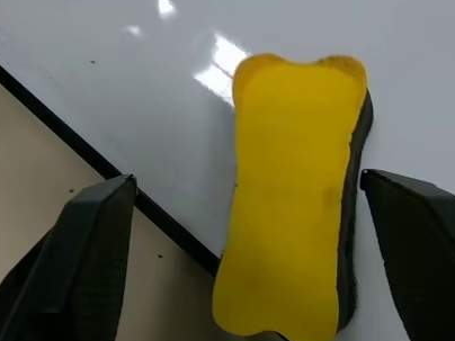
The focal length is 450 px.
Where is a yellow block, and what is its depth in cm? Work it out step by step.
Position in the image: (296, 110)
Edge pixels: (280, 332), (305, 64)
Size in pixels = sqrt((305 - 280)**2 + (332 - 64)**2) = 269 px
Actual size ~ 6.5 cm
Distance = focal length * actual size / size in pixels = 450 * 6.5 / 269 = 10.9 cm
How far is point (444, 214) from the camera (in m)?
0.074
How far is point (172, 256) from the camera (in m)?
0.128
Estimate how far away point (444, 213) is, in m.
0.074
